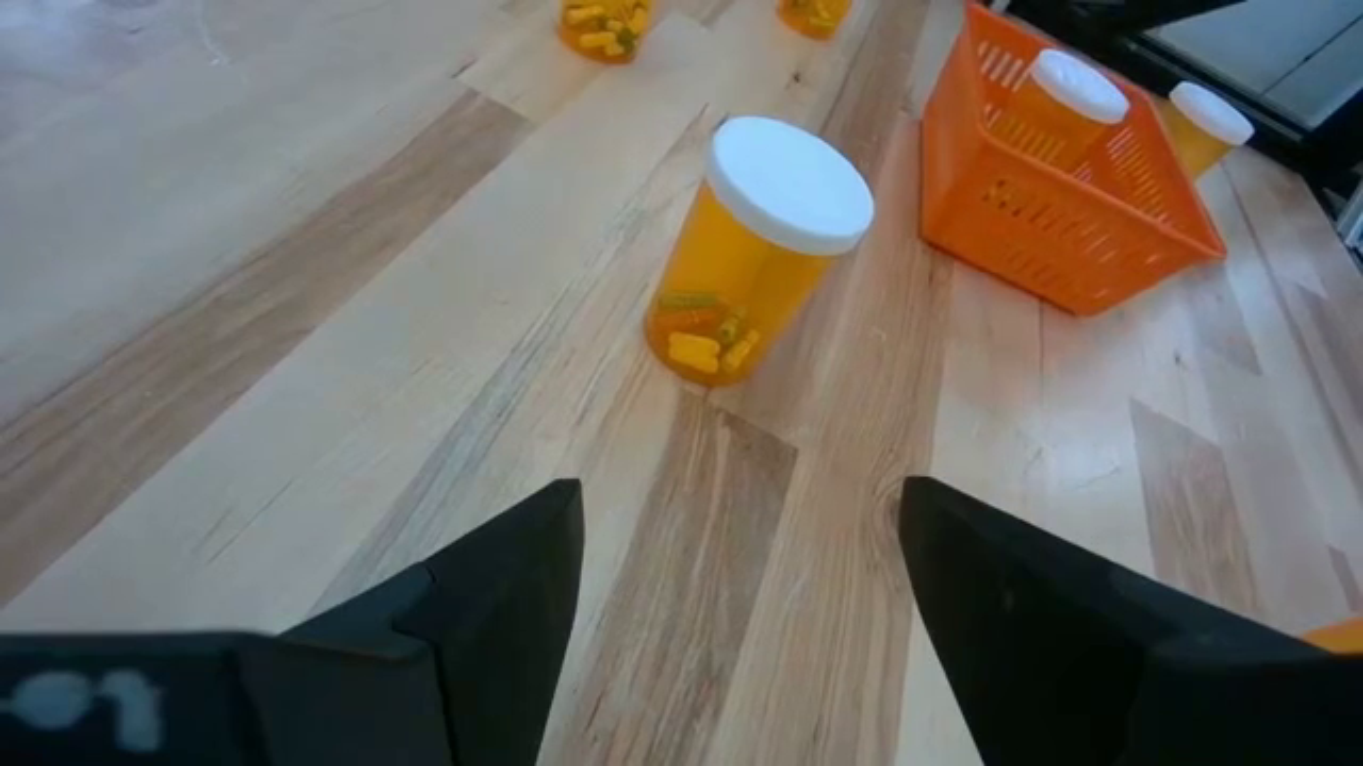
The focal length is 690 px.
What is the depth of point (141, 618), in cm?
12.8
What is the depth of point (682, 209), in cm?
26.2
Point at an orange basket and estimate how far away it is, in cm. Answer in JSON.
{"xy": [1087, 232], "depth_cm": 28.3}
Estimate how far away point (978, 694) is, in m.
0.08
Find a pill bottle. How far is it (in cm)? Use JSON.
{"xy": [782, 209], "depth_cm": 16.2}
